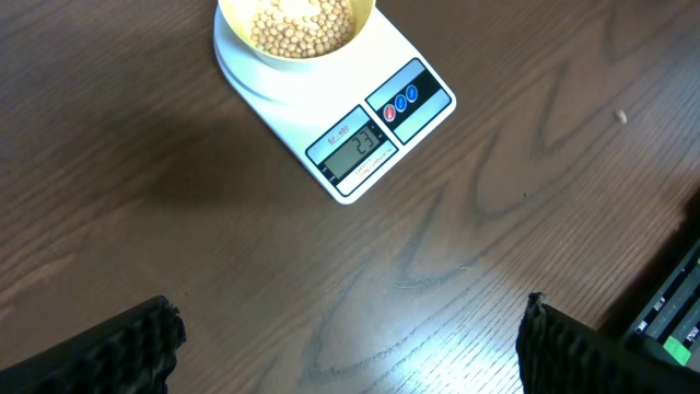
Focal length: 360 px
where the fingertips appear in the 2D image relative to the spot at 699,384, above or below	Above.
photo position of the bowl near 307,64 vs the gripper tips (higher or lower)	Higher.
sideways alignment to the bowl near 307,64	3 centimetres left.
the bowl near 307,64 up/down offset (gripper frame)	4 centimetres up.
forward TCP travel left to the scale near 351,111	25 centimetres.
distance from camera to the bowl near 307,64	27 centimetres.
